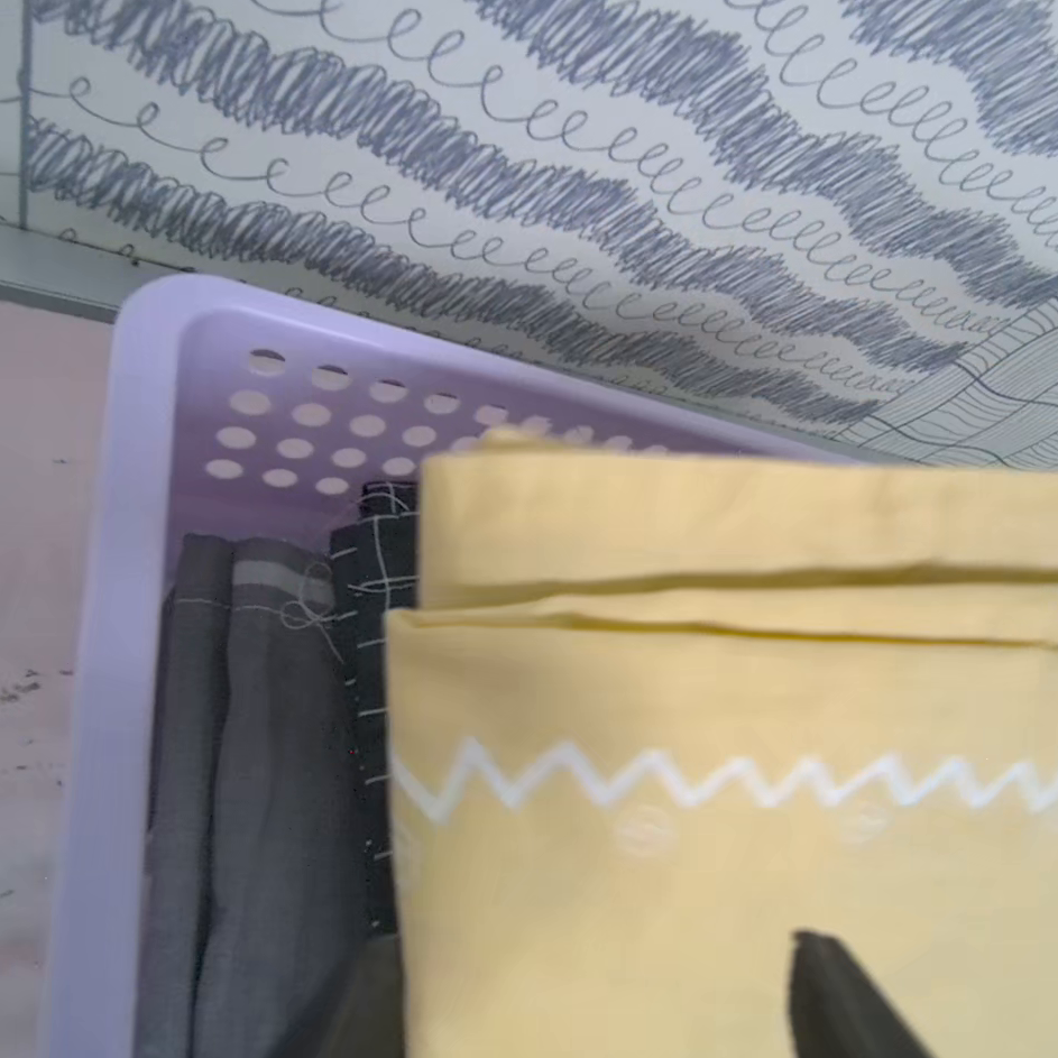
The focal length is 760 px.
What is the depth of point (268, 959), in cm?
16.5
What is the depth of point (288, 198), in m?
0.239
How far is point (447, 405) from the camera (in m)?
0.197
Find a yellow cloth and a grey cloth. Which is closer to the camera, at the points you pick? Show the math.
Yellow cloth: pixel (978, 721), depth ≈ 14.0 cm
Grey cloth: pixel (290, 899), depth ≈ 17.1 cm
Compare the depths: 14.0 < 17.1
Closer: yellow cloth
